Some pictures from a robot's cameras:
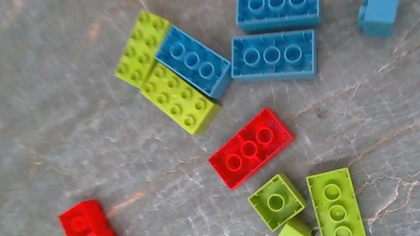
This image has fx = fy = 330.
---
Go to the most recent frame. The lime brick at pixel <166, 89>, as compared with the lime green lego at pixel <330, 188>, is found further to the left in the image.
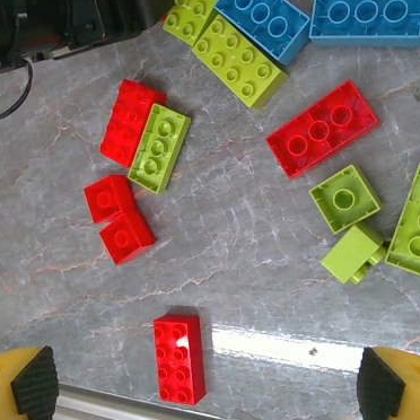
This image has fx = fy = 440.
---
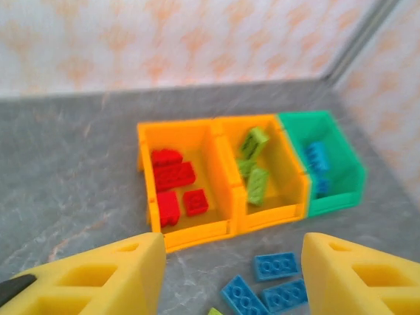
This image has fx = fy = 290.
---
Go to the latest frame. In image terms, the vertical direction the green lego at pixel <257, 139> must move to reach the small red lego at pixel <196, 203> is down.
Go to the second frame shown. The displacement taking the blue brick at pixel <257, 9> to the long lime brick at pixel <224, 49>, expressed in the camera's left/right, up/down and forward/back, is 0.021 m left, 0.021 m down and 0.015 m forward.
